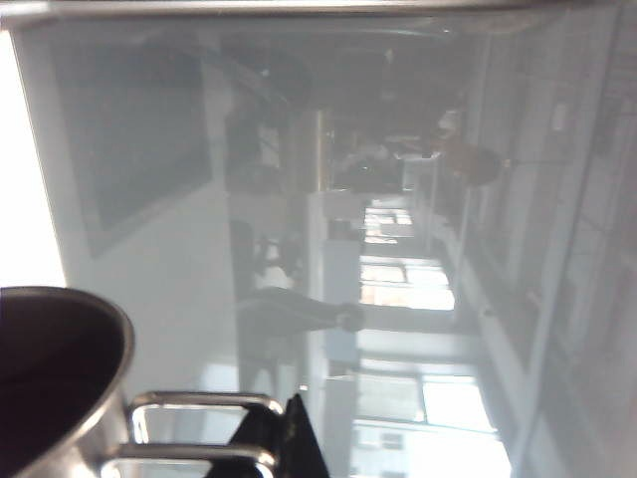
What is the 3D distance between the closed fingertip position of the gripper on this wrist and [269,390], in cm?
34.5

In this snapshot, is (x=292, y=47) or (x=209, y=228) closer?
(x=292, y=47)

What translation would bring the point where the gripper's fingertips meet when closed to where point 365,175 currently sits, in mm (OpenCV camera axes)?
(40, -83, 240)

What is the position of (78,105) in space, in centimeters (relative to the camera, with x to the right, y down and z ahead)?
(-18.3, -9.9, 33.9)

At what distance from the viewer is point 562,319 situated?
0.36 m

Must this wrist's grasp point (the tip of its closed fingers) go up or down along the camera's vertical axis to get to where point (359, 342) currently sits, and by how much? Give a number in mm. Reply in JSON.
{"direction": "down", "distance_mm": 53}

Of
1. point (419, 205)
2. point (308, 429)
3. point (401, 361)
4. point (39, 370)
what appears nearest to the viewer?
point (308, 429)

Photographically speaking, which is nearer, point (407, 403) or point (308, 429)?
point (308, 429)

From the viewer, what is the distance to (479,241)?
34.6cm

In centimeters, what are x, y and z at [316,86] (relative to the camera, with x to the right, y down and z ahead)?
(-0.6, -10.5, 31.5)

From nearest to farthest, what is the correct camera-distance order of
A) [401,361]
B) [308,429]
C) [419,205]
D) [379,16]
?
[308,429] → [379,16] → [419,205] → [401,361]

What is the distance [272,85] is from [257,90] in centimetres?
1.1

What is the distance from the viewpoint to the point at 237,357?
0.41 metres

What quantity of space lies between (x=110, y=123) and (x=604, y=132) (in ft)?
1.15

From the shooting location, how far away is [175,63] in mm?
320

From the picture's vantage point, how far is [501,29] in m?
0.29

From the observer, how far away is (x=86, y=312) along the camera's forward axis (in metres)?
0.11

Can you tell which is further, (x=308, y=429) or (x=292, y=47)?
(x=292, y=47)

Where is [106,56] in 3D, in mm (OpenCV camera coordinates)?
(-154, -129, 323)

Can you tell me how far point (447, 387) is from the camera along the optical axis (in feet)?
1.31

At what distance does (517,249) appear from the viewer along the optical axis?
345 mm

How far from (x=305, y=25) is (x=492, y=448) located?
1.288ft

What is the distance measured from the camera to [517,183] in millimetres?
326

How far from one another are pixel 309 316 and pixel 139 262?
0.494ft

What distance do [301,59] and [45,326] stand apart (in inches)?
9.93

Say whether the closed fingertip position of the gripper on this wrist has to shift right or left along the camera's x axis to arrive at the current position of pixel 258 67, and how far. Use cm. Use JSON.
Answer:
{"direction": "left", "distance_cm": 3.7}

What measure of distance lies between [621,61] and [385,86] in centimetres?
15.0
